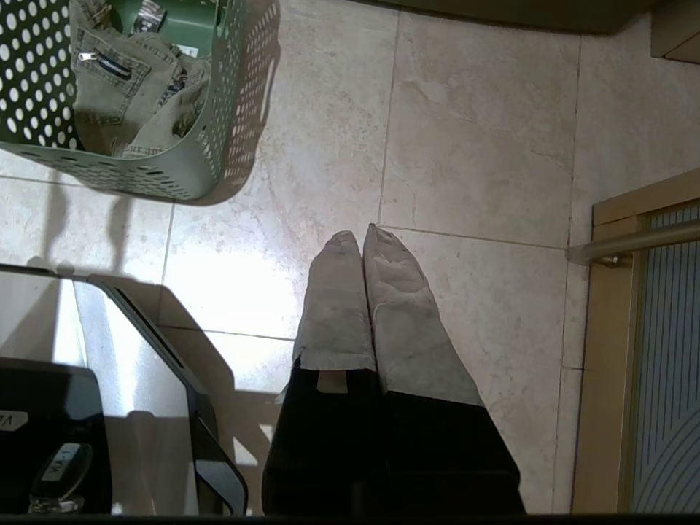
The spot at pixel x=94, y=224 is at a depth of 72 cm.
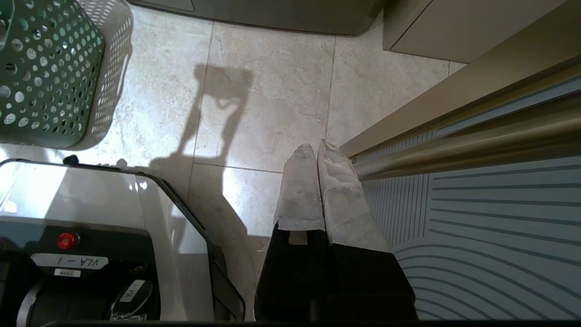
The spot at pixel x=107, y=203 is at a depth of 48 cm.
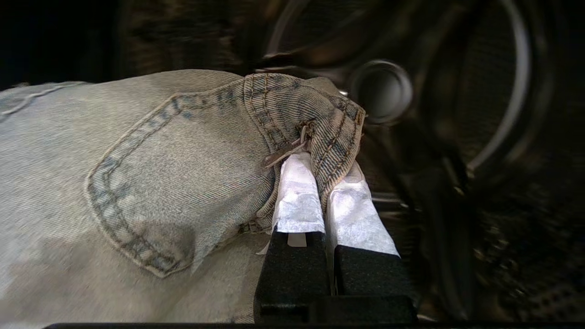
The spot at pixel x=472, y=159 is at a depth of 44 cm.
